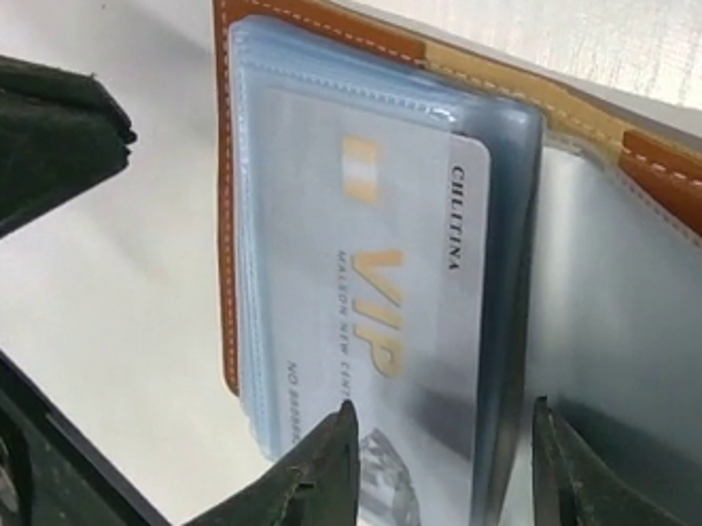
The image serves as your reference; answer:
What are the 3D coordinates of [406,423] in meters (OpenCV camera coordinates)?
(0.011, 0.031, 0.159)

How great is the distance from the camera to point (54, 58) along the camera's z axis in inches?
10.15

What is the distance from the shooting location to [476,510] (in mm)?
157

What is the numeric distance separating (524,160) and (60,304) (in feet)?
0.767

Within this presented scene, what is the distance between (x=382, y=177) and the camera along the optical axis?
144mm

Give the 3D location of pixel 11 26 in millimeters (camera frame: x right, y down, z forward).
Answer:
(-101, -71, 273)

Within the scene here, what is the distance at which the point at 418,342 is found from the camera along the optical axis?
0.491 feet

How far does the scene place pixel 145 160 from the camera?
235mm

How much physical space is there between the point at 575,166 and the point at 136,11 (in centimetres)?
13.4

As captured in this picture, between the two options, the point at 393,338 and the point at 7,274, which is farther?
the point at 7,274

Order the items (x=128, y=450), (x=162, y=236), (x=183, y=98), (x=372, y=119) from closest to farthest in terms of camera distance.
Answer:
(x=372, y=119) < (x=183, y=98) < (x=162, y=236) < (x=128, y=450)

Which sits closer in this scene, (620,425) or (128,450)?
(620,425)

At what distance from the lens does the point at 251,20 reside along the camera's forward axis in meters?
0.168

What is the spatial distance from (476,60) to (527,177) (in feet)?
0.075

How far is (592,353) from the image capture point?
127mm

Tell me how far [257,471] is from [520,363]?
125 mm

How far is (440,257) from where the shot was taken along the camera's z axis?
139 millimetres

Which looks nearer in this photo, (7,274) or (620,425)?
(620,425)

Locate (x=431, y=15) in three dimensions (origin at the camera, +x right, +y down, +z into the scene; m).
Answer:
(0.014, -0.042, 0.143)

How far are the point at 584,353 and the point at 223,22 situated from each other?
105 mm

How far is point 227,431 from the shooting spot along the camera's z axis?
0.820 feet

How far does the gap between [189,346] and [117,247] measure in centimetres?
4.0

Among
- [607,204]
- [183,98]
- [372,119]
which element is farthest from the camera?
[183,98]
